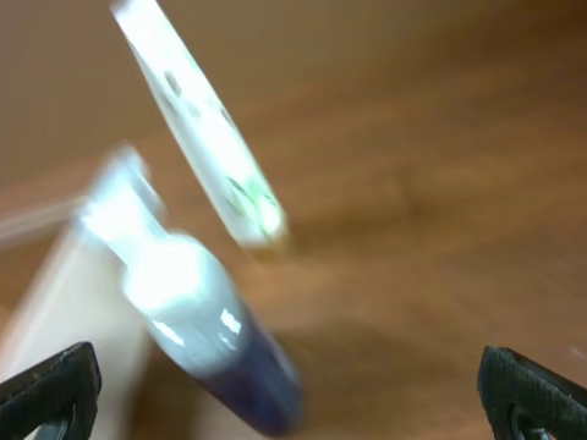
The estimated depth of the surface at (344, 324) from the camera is twenty-eight centimetres.
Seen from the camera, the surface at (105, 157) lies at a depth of sixty-six centimetres.
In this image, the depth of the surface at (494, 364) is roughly nine centimetres.
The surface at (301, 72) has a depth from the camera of fifty-nine centimetres.
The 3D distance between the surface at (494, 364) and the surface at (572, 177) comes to twenty-eight centimetres.
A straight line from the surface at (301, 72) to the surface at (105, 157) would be thirty-five centimetres long.
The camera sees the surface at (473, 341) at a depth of twenty-four centimetres.
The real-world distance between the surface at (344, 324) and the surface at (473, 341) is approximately eight centimetres.
